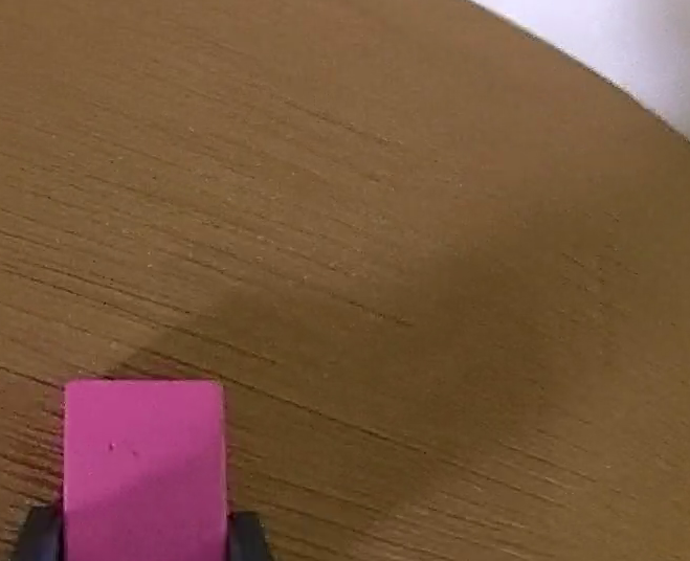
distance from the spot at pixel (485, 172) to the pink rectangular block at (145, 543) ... 14.3 centimeters
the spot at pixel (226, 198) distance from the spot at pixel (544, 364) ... 9.7 centimeters
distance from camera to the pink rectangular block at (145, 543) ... 9.9 centimeters
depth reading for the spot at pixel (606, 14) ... 21.7 centimeters
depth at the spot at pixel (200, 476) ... 10.6 centimeters
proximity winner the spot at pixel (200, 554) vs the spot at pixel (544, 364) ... the spot at pixel (200, 554)
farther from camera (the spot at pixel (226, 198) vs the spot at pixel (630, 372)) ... the spot at pixel (630, 372)
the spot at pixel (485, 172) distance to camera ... 19.3 centimeters
